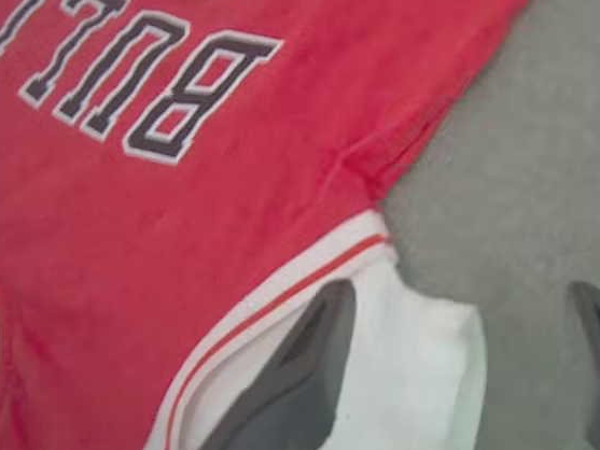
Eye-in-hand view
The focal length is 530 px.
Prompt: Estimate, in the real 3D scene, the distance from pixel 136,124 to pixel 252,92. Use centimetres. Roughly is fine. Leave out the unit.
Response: 5

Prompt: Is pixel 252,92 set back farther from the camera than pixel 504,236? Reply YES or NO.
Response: YES

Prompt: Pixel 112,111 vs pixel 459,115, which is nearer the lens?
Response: pixel 459,115

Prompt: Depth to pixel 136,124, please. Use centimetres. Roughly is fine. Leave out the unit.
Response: 24

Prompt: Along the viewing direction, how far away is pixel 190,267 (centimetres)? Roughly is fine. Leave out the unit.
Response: 21

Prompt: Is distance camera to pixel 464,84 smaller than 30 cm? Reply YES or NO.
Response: YES

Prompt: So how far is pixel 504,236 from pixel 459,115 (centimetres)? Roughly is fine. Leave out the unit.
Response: 5

